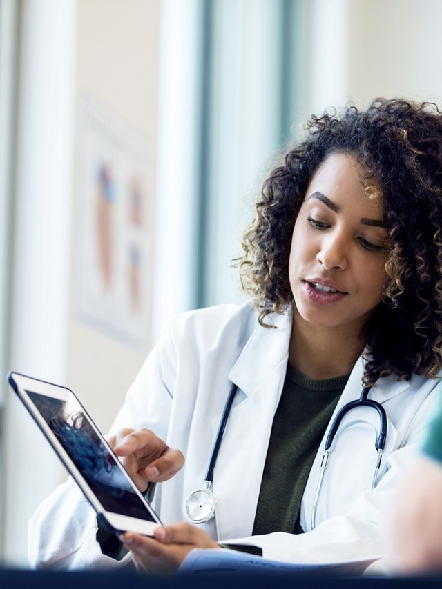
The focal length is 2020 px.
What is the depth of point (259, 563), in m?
2.537
